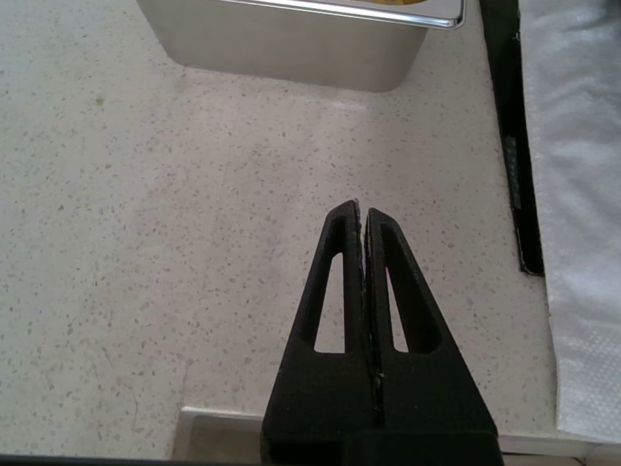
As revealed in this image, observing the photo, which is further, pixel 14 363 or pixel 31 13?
pixel 31 13

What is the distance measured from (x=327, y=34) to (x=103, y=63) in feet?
0.72

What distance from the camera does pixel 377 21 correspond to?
0.981ft

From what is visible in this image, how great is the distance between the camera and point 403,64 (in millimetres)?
348

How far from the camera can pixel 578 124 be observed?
0.36 metres

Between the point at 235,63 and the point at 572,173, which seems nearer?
the point at 572,173

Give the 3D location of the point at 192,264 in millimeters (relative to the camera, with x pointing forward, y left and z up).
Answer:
(317, 83, -22)

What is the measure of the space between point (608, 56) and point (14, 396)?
523 mm

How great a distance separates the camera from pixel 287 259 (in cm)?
31.6

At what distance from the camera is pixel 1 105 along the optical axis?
0.39 metres

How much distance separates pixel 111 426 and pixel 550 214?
325mm

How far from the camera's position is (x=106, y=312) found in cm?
30.2

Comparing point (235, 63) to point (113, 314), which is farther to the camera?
point (235, 63)

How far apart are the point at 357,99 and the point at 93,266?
0.25 meters

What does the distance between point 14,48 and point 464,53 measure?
421 mm

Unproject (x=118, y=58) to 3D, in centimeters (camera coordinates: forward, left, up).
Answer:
(41.2, 17.6, 16.1)

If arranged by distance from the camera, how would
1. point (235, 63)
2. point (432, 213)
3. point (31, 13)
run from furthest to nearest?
point (31, 13) > point (235, 63) > point (432, 213)

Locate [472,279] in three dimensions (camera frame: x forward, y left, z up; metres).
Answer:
(0.306, -0.111, -0.032)

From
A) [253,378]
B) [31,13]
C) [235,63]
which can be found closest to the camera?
[253,378]

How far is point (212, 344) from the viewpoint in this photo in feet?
0.95

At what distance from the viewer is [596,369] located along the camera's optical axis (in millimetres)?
275

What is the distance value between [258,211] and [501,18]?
1.028 ft

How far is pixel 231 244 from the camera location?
323mm
